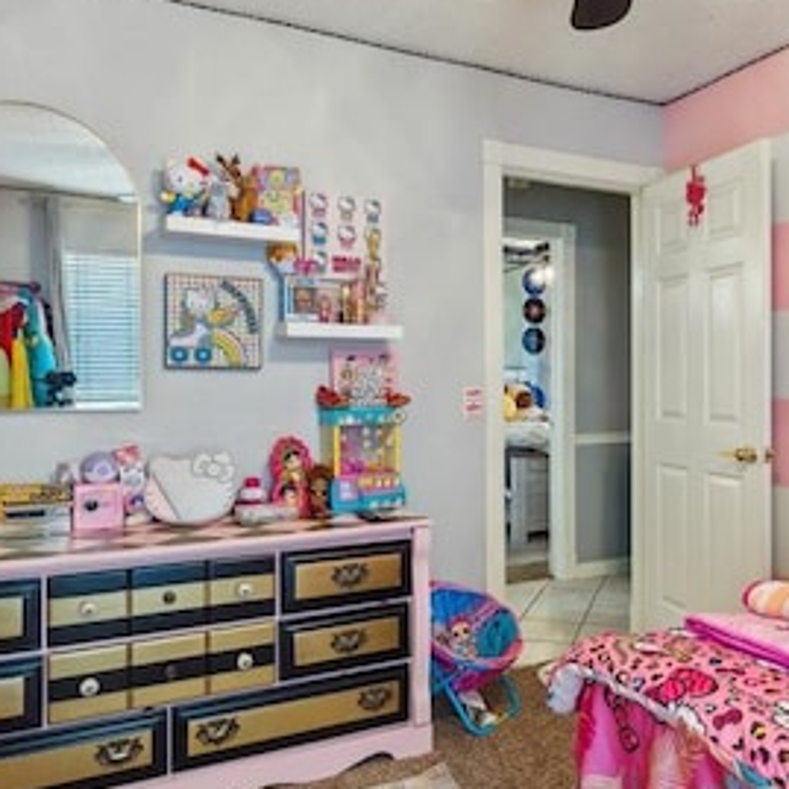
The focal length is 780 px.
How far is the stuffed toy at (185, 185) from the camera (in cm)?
255.6
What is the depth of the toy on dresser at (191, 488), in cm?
246.7
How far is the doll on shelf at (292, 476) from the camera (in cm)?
270.9
